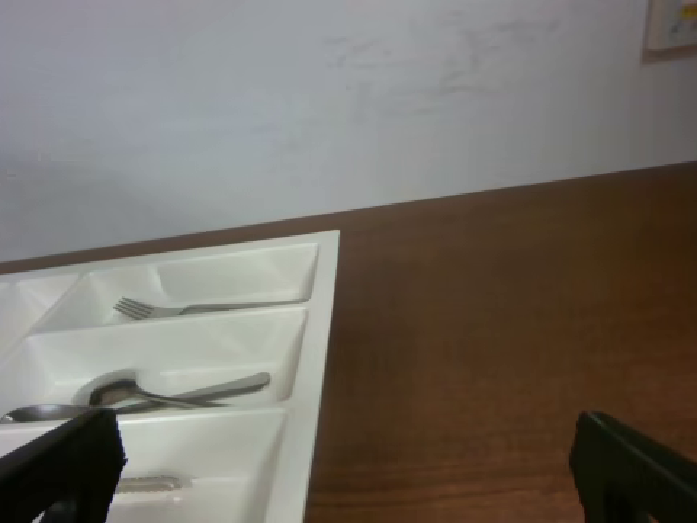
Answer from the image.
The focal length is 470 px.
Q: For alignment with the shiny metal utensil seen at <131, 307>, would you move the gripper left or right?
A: Left!
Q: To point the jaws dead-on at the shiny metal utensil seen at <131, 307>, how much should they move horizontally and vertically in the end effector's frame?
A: Shift 0.219 m to the left and 0.174 m down.
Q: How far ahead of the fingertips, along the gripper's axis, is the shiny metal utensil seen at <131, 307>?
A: Still 0.347 m.
